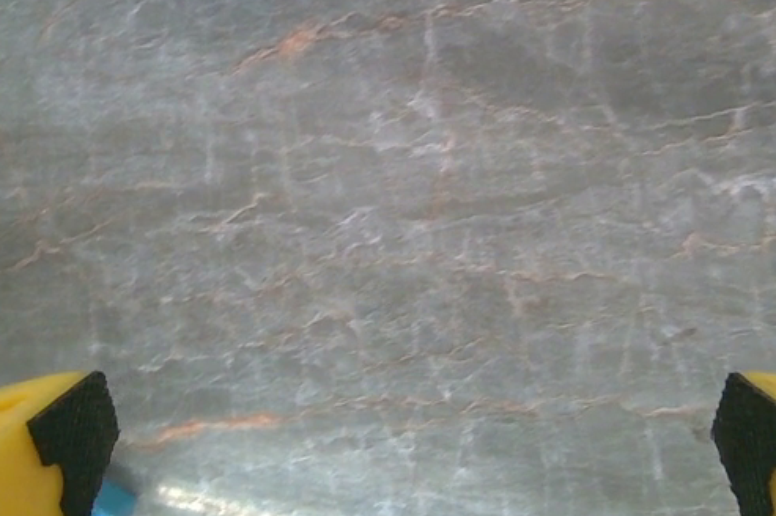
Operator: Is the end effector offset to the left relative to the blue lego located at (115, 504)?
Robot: No
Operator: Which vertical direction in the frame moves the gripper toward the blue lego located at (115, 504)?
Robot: down
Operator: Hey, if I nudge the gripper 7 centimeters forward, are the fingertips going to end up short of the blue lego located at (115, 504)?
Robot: Yes
